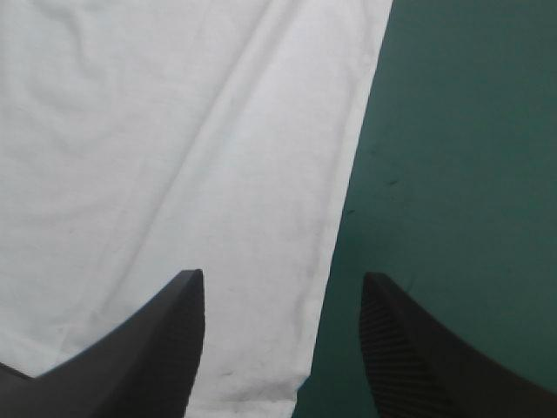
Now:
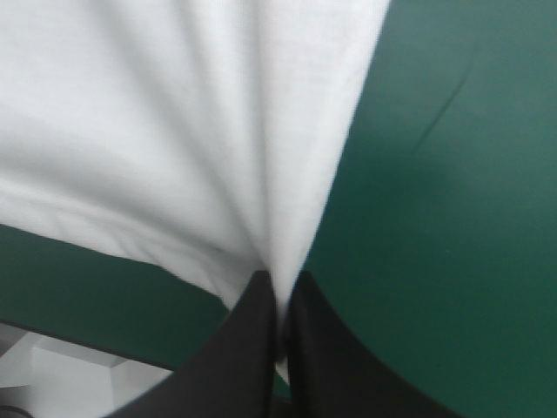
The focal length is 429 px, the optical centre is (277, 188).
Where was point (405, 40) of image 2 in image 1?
[381, 269]
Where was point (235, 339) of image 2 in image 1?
on the gripper
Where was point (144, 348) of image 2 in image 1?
out of view
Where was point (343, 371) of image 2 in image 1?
on the gripper
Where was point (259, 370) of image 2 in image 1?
on the gripper
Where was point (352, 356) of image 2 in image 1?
on the gripper
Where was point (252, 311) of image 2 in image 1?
on the gripper
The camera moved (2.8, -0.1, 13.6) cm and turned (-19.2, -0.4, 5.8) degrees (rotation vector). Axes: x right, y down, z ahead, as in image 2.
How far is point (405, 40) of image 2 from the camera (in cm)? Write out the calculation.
In image 1: (381, 269)
Lens distortion: small
Corrected for the turn = (381, 269) rotated by (19.2, 0.4, -5.8) degrees = (384, 113)
Shift in y = 113 - 40 = 73 px
Pixels from centre = 113 - 188 = -75 px
Depth = (focal length · move down - pixels from centre · move ahead) / shift = (429 · (-0.1) - (-75) · 13.6) / 73 = (-42.9 - (-1020)) / 73 = 977.1 / 73 = 13.4 cm
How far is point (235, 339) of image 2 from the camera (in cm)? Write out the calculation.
In image 1: it moves with the camera, so can't triangulate
Estimated depth ≈ 8.3 cm
